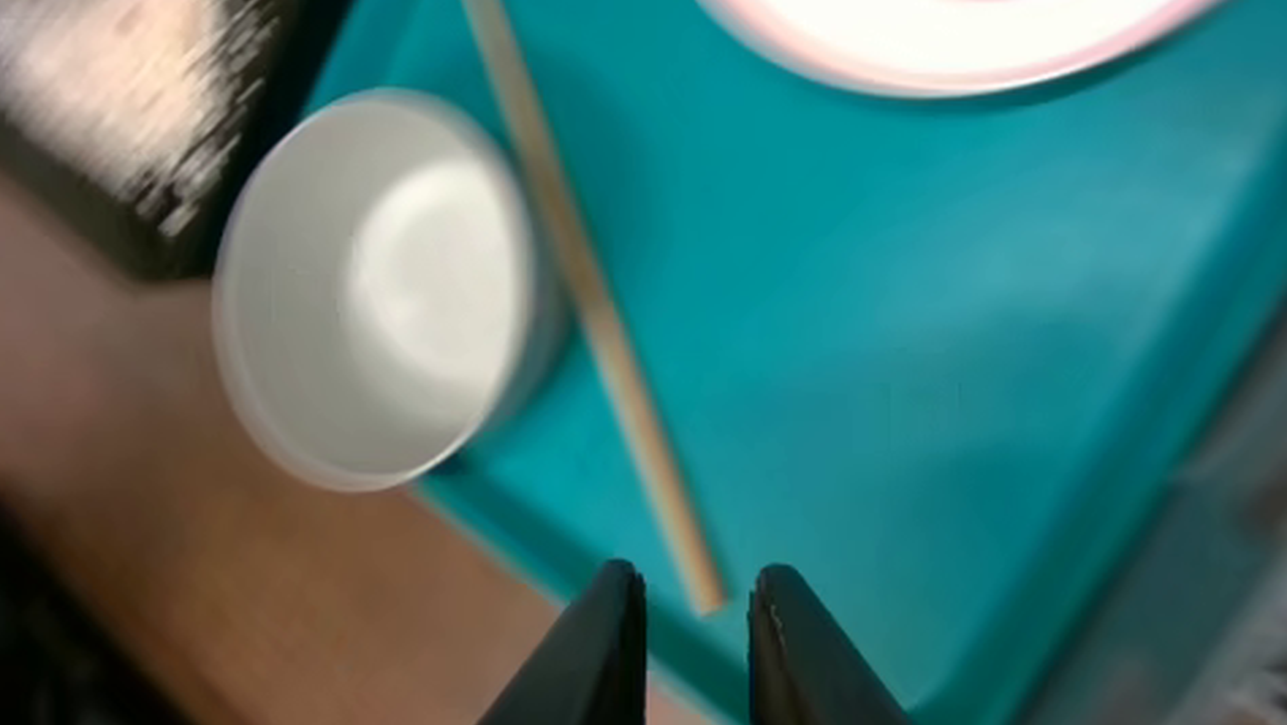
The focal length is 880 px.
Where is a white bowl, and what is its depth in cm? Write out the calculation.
Pixel: (384, 300)
Opposite edges: (272, 156), (476, 427)
Size in the image = sqrt((476 - 272)^2 + (427 - 156)^2) = 339 px
True size ≈ 11.2 cm
Distance = focal length * true size / size in the image = 880 * 11.2 / 339 = 29.1 cm
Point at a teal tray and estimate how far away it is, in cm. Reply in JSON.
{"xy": [951, 289], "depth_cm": 24.9}
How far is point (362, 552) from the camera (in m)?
0.326
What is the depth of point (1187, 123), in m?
0.229
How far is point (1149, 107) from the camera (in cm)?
23.2
